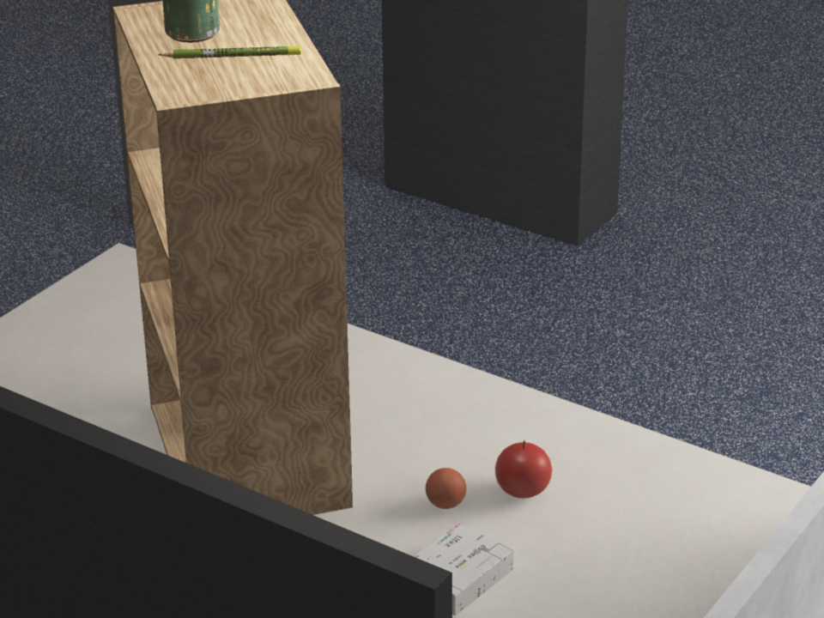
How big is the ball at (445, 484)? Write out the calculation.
Physical size ≈ 4.1 cm
Endpoints: (445, 468), (445, 508)
Size in pixels = 508 - 468 = 40 px
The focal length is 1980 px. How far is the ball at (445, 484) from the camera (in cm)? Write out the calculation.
Distance from the camera = focal length * physical size / size in pixels = 1980 * 4.1 / 40 = 202.9 cm
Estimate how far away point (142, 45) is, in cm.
189.9
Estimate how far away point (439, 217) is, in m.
4.175
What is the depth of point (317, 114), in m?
1.823
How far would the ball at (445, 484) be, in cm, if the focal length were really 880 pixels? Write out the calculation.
Distance from the camera = focal length * physical size / size in pixels = 880 * 4.1 / 40 = 90.2 cm
